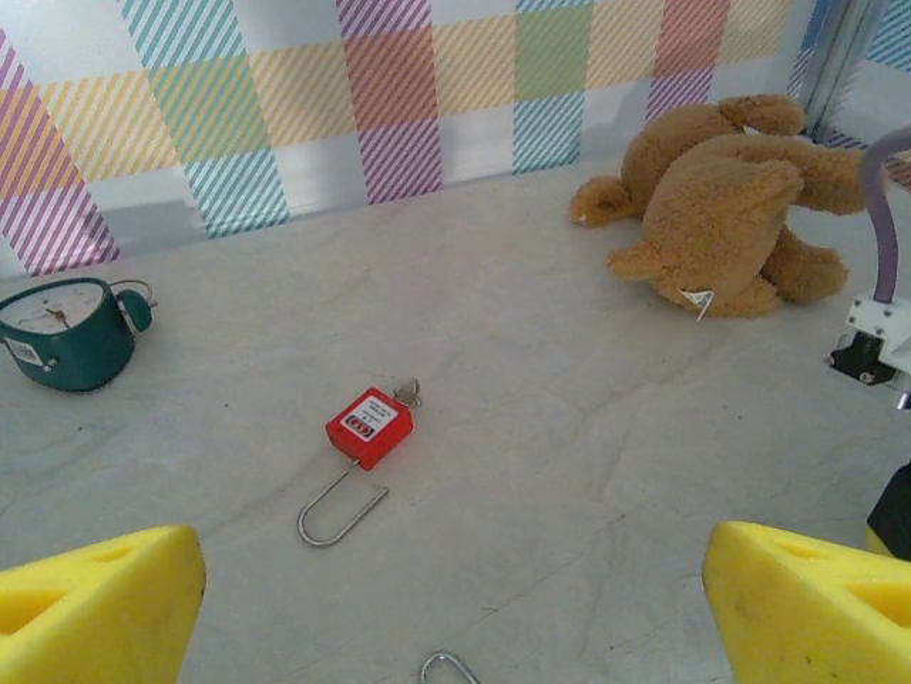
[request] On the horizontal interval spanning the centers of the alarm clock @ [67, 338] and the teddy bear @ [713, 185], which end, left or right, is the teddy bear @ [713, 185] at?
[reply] right
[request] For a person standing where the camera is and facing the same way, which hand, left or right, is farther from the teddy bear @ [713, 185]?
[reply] left
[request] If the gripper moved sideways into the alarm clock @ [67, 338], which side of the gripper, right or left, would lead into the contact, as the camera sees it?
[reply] left
